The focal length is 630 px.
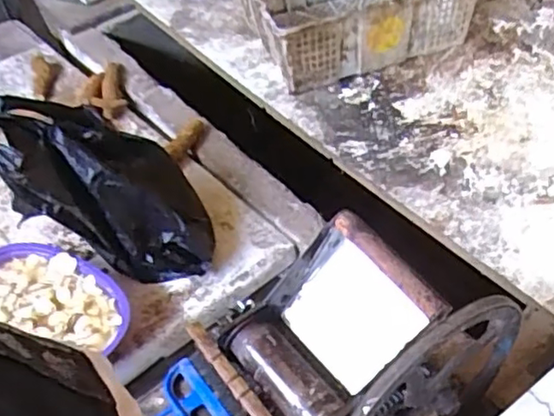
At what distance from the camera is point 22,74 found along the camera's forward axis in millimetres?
1580

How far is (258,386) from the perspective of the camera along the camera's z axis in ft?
2.254

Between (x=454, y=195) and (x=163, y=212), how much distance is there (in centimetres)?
51.0

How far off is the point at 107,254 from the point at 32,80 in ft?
2.183

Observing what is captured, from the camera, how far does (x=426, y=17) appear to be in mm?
1365

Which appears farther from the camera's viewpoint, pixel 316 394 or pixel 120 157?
pixel 120 157

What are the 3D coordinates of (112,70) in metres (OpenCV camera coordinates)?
(-0.359, -0.298, 1.554)

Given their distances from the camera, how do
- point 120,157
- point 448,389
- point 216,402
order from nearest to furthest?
point 448,389, point 216,402, point 120,157

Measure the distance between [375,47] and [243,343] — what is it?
825 mm

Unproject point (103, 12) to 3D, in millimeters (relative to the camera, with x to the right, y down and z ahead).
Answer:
(-402, -458, 1683)

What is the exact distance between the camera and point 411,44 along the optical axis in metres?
1.383

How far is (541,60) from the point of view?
1.367 meters

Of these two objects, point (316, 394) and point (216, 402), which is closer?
point (316, 394)

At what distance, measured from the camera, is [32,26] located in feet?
5.445

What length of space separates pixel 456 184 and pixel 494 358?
50.3 cm

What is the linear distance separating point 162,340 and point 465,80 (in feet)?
2.758

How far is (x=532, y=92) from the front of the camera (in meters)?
1.294

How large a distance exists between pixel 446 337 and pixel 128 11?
1.347 m

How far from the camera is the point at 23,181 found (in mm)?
943

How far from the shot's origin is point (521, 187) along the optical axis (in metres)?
1.120

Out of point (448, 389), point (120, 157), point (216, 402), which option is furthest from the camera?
point (120, 157)

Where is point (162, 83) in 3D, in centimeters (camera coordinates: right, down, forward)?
(-24.1, -26.3, 149.3)
